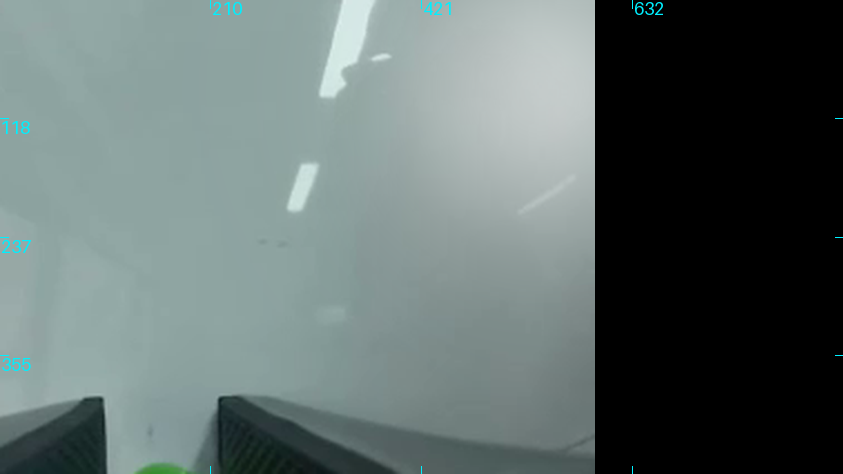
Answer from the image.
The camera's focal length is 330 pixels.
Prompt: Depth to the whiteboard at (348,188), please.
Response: I'd estimate 5.6 inches.

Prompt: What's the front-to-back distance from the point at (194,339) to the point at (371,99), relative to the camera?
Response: Roughly 1.7 inches.

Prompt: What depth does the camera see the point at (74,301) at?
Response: It's 4.4 inches away.

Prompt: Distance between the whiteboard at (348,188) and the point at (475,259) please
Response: Looks like 2.3 inches.

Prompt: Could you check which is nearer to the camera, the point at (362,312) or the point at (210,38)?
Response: I'd say the point at (362,312).

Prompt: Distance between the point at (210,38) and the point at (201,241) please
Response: That's roughly 4.5 inches.

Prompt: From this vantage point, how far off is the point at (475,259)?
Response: The depth is 5.5 inches.

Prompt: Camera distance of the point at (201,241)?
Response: Approximately 5.0 inches.

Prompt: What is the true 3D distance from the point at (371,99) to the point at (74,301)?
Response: Just about 6.3 inches.

